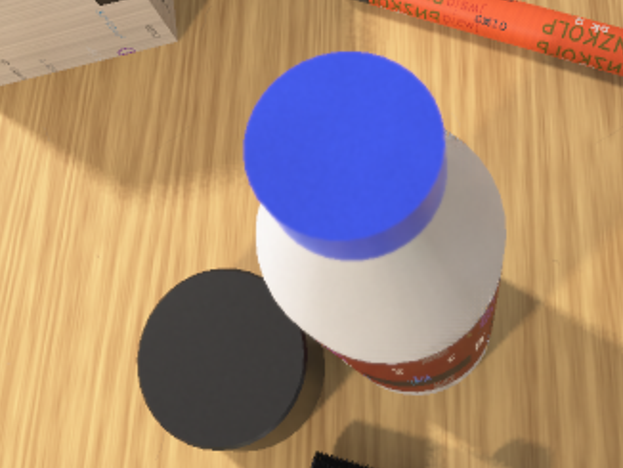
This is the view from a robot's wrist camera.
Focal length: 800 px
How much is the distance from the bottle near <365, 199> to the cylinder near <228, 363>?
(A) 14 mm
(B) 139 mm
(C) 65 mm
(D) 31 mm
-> (B) 139 mm
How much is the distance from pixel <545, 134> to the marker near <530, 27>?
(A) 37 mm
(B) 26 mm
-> (A) 37 mm
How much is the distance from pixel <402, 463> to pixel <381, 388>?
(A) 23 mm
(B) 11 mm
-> (A) 23 mm
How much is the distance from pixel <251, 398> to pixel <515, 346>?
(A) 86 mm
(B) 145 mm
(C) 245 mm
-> (A) 86 mm
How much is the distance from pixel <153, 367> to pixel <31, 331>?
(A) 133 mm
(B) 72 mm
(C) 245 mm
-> (B) 72 mm
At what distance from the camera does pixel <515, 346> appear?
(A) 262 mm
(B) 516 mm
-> (A) 262 mm
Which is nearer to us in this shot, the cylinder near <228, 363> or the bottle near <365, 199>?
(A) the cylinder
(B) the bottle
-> (B) the bottle
